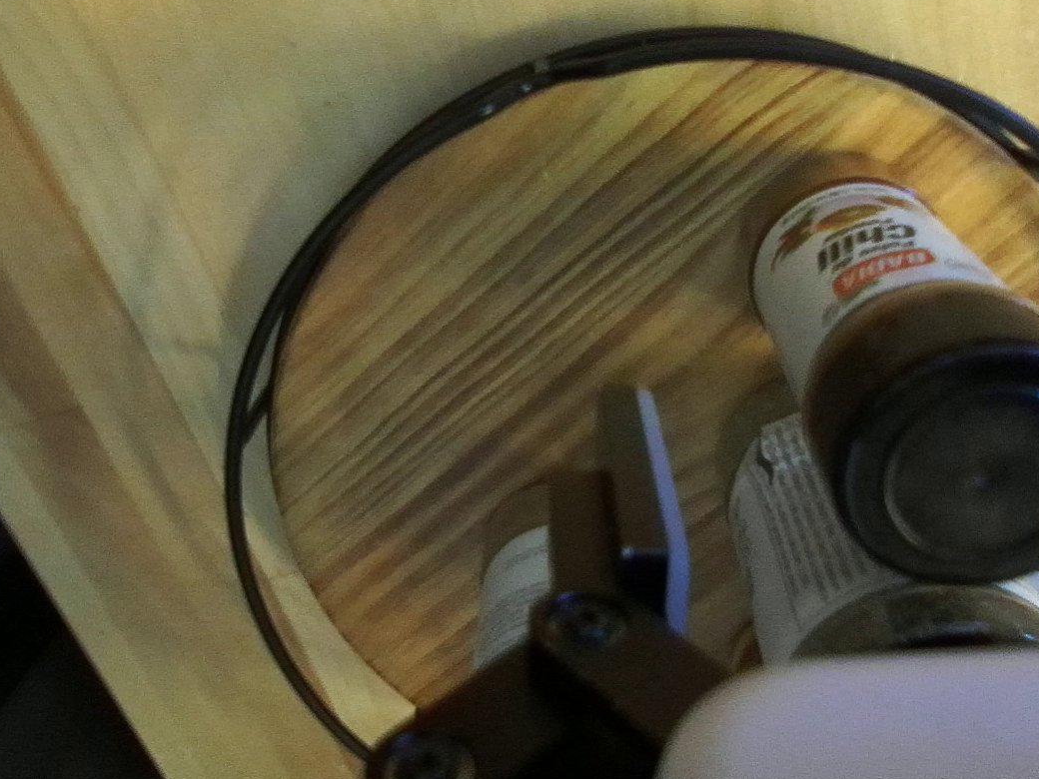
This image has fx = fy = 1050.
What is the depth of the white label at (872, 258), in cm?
20.6
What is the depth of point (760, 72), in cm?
24.0
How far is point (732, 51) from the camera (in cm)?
23.6
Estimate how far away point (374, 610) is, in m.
0.309
